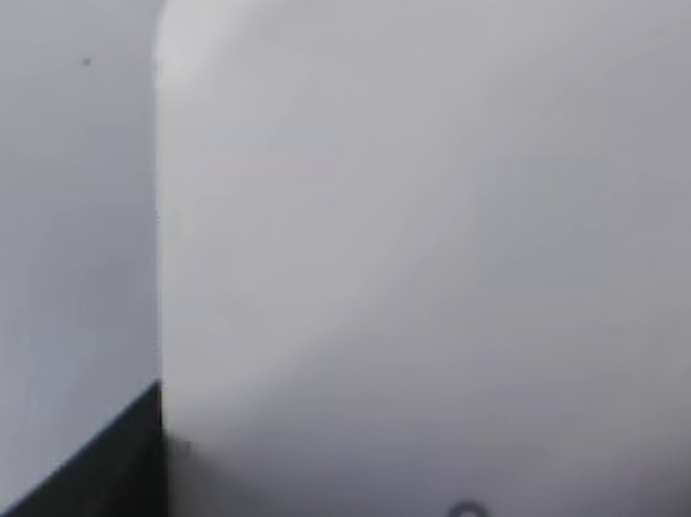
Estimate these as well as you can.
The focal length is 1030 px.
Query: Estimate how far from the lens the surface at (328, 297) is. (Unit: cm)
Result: 9.8 cm
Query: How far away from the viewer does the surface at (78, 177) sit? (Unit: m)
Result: 0.144 m
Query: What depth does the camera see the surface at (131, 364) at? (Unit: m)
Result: 0.151 m
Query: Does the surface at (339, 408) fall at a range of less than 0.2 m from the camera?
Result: yep
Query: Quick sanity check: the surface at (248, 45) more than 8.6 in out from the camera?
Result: nope
